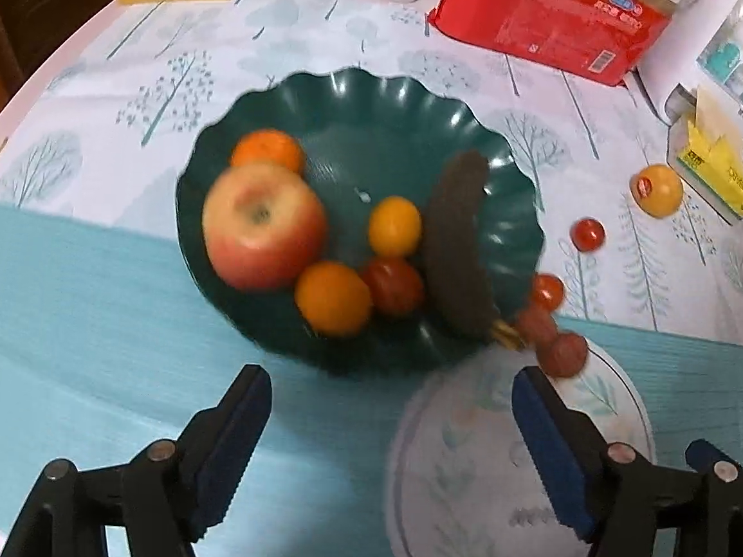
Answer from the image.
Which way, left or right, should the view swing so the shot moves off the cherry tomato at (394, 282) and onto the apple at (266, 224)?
Left

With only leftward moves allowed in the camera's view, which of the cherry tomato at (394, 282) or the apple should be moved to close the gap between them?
The cherry tomato

